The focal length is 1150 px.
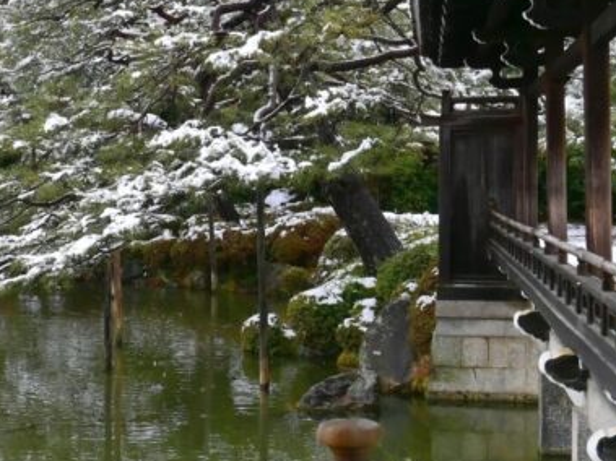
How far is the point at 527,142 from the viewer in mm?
10060

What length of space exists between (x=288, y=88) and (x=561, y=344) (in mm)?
4721

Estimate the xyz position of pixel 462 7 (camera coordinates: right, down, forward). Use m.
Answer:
(0.87, -1.29, 6.81)

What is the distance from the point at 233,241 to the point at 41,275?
6671 millimetres

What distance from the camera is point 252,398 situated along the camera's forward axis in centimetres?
1056

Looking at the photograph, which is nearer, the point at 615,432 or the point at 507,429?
the point at 615,432

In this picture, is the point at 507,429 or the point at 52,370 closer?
the point at 507,429

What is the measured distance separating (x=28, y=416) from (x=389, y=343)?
3.32 meters

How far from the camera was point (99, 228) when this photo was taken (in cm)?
1074

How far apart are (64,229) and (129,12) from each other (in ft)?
7.95

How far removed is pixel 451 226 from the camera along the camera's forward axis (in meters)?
10.3

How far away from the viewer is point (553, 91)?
7712 millimetres

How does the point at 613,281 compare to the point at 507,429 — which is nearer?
the point at 613,281

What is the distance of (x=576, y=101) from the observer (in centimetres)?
1466

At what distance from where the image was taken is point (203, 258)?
18.0m

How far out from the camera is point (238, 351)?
1269 centimetres

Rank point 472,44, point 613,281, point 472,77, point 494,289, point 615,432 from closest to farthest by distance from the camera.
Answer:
point 615,432, point 613,281, point 472,44, point 494,289, point 472,77

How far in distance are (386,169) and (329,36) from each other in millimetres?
1383

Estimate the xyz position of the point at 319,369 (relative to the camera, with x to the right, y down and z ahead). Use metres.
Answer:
(0.10, 1.39, 11.72)

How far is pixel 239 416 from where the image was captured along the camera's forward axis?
392 inches

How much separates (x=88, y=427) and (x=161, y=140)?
2.60 metres

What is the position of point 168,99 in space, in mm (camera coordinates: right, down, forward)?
(-1366, -1280, 11183)

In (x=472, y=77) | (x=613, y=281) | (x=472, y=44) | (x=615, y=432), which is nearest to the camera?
(x=615, y=432)
